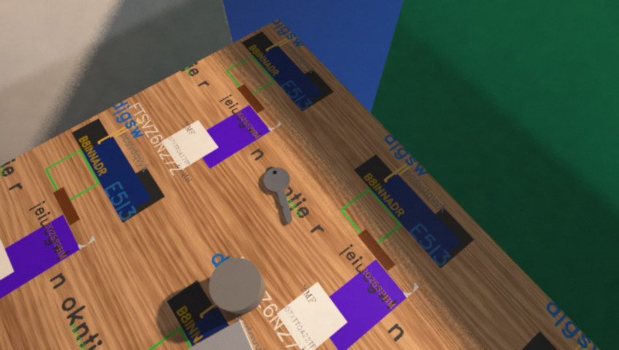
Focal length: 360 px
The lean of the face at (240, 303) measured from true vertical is 90°.
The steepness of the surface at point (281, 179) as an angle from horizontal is 0°.
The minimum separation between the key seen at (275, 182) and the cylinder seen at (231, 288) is 46 mm.
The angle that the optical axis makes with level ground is 66°.
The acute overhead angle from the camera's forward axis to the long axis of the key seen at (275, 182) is 9°.
